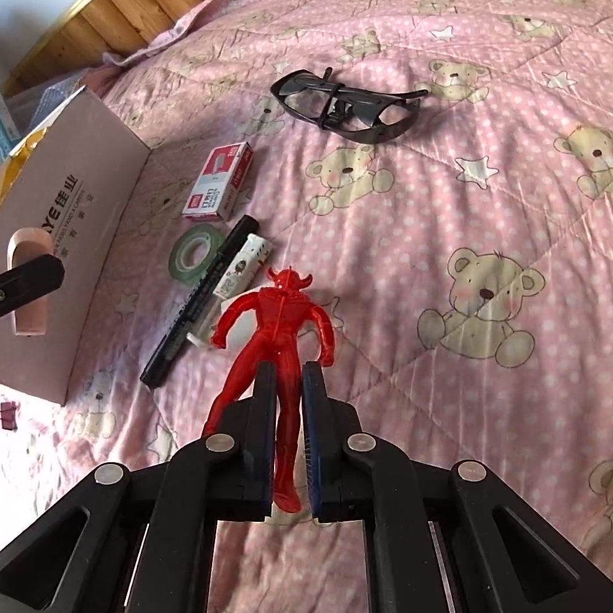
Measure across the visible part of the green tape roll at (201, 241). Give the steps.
True span ≈ 4.7 cm
Edge pixels: (177, 280), (209, 225)
Span in the image = √((209 − 177)² + (280 − 225)²) = 64 px
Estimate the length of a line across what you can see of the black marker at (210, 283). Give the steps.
True span ≈ 13.6 cm
Edge pixels: (146, 385), (252, 217)
Span in the image = √((252 − 146)² + (385 − 217)²) = 199 px
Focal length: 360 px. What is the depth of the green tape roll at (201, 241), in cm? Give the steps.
Depth = focal length × true span / span in the image = 360 × 4.7 / 64 = 26.4 cm
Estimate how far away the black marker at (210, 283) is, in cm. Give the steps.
Depth = focal length × true span / span in the image = 360 × 13.6 / 199 = 24.6 cm
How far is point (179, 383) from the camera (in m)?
0.22
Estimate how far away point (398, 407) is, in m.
0.15
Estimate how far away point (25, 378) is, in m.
0.24
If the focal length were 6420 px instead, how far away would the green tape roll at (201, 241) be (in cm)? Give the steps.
Depth = focal length × true span / span in the image = 6420 × 4.7 / 64 = 471.5 cm
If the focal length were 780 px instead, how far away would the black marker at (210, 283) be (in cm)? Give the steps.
Depth = focal length × true span / span in the image = 780 × 13.6 / 199 = 53.3 cm
